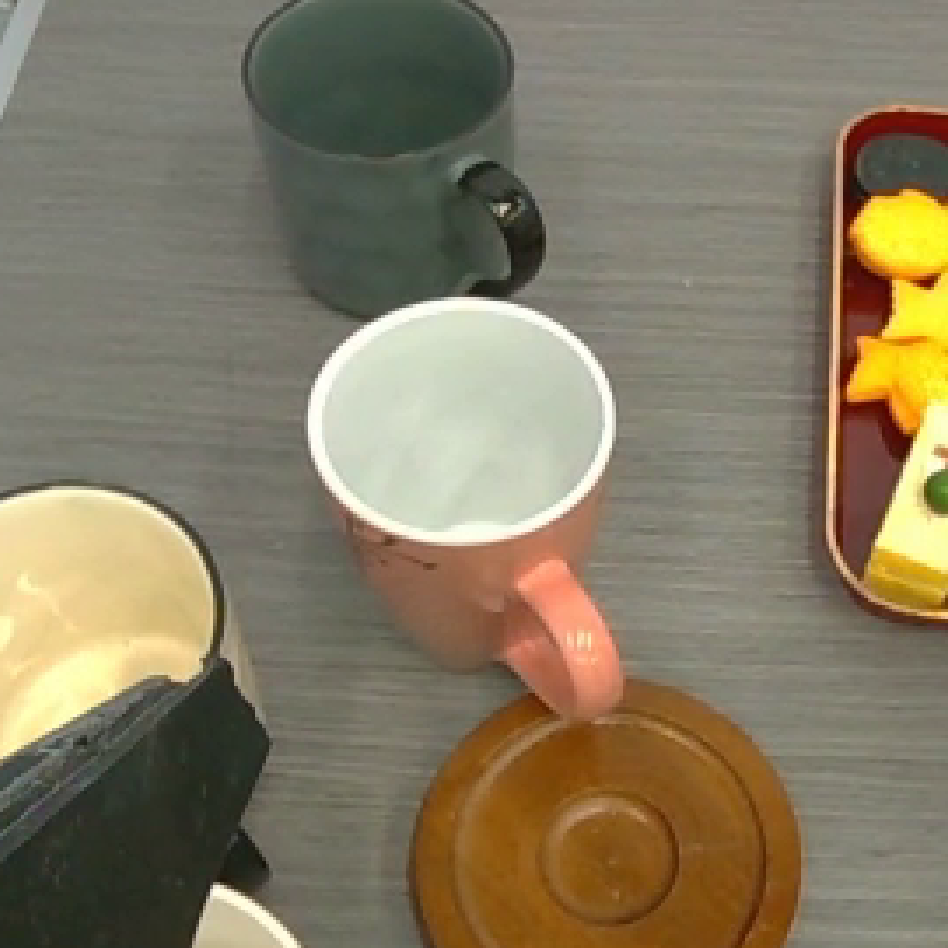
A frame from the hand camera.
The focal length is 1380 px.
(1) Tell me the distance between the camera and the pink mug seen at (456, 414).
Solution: The z-distance from the camera to the pink mug seen at (456, 414) is 41.4 cm.
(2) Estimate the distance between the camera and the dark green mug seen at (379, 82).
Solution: By my estimate, the dark green mug seen at (379, 82) is 49.9 cm from the camera.
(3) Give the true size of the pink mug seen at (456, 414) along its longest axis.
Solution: Measured along its longest side, the pink mug seen at (456, 414) is about 11.0 cm.
